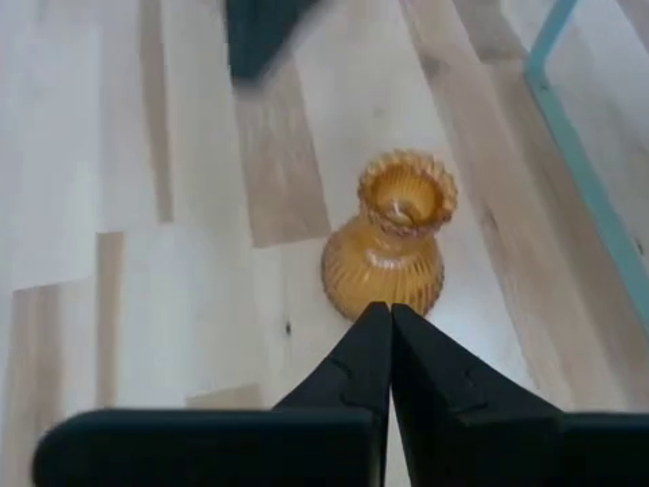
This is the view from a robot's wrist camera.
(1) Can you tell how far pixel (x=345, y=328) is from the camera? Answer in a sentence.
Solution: The estimated depth of pixel (x=345, y=328) from the camera is 23.7 cm.
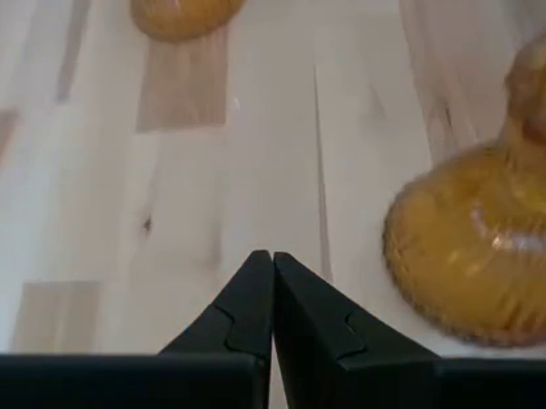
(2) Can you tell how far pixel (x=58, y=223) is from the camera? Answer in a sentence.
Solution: The estimated depth of pixel (x=58, y=223) from the camera is 19.0 cm.
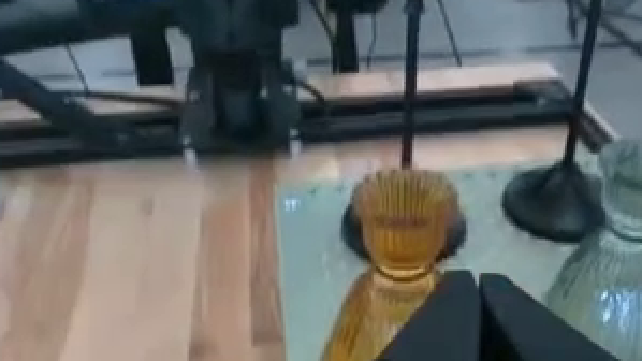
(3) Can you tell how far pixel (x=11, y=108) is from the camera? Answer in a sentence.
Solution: The estimated depth of pixel (x=11, y=108) from the camera is 82.7 cm.
